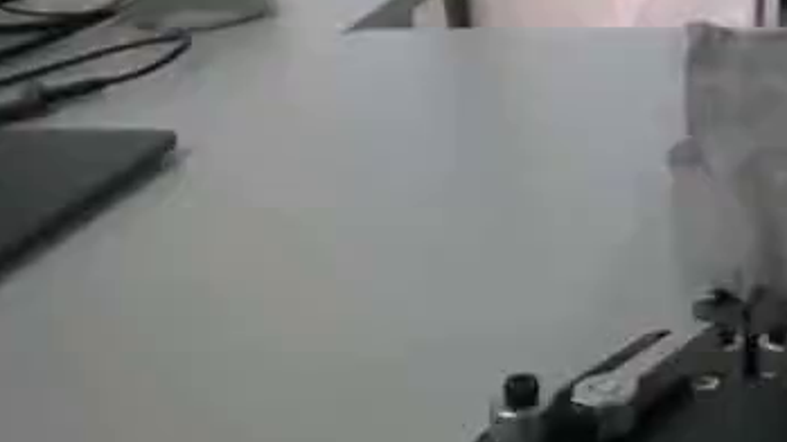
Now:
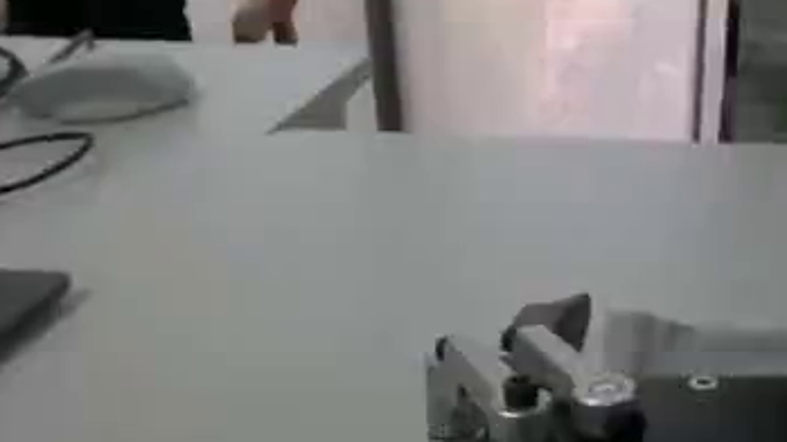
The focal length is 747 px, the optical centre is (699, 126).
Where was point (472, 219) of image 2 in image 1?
[522, 92]
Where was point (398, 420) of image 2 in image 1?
[450, 237]
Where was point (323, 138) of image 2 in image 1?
[394, 36]
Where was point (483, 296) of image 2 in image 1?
[530, 148]
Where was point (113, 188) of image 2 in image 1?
[209, 78]
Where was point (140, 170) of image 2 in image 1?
[231, 64]
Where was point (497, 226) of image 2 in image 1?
[545, 96]
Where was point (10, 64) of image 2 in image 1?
out of view
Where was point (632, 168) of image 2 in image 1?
[675, 49]
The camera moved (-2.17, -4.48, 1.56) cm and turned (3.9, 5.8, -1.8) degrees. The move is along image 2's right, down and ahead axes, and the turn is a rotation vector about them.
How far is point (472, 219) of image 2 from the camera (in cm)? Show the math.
In image 1: (522, 92)
Lens distortion: small
Corrected for the turn = (522, 92) rotated by (-3.9, -5.8, 1.8) degrees = (441, 136)
Shift in y = 136 − 219 = -83 px
Pixels from centre = 136 − 126 = 10 px
Depth = (focal length × move down − pixels from centre × move ahead) ÷ shift = (747 × (-4.48) − 10 × 1.56) ÷ (-83) = (-3346.56 − 15.6) ÷ (-83) = -3362.16 ÷ (-83) = 40.5 cm
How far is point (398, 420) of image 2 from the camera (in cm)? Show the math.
In image 1: (450, 237)
Lens distortion: small
Corrected for the turn = (450, 237) rotated by (-3.9, -5.8, 1.8) degrees = (354, 286)
Shift in y = 286 − 420 = -134 px
Pixels from centre = 286 − 126 = 160 px
Depth = (focal length × move down − pixels from centre × move ahead) ÷ shift = (747 × (-4.48) − 160 × 1.56) ÷ (-134) = (-3346.56 − 249.6) ÷ (-134) = -3596.16 ÷ (-134) = 26.8 cm
